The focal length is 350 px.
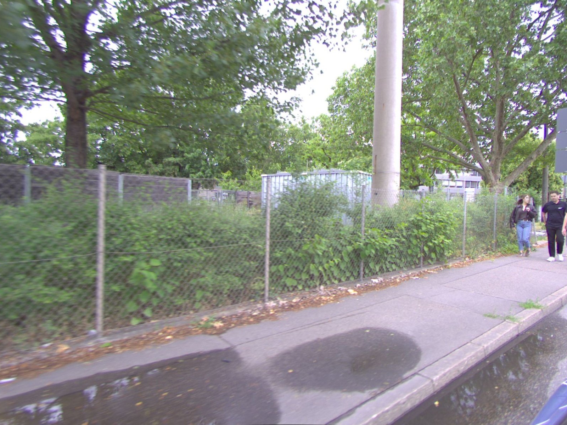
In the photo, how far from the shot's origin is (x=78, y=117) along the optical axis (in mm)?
5029

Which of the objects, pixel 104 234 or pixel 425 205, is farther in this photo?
pixel 425 205

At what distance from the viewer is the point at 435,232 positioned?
24.1 feet

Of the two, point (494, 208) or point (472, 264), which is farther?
point (494, 208)

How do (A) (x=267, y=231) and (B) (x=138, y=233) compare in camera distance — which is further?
(A) (x=267, y=231)

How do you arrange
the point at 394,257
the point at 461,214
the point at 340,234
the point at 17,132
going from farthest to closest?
the point at 17,132 → the point at 461,214 → the point at 394,257 → the point at 340,234

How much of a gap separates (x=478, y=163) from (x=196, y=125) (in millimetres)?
22132

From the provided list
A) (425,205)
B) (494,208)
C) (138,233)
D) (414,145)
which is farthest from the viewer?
(414,145)

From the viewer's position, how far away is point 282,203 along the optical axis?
19.0ft

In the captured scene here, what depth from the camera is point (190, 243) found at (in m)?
4.48

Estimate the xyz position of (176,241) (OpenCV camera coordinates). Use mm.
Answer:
(-1217, 321, 4052)

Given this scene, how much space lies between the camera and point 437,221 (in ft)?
23.3

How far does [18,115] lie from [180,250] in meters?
43.4

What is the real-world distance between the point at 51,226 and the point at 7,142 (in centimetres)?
4322

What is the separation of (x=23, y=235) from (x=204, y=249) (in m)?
1.88

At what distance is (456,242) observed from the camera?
27.2 feet

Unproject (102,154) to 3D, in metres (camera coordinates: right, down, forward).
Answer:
(-14.84, -4.56, 29.28)

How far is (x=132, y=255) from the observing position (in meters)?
3.59

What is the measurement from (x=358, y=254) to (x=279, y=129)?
2467 millimetres

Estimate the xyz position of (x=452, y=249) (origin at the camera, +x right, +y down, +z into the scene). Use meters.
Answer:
(3.75, 0.80, 7.76)

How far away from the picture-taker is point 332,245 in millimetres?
5587

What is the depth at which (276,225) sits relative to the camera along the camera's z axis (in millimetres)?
4985

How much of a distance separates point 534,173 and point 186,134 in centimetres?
6223
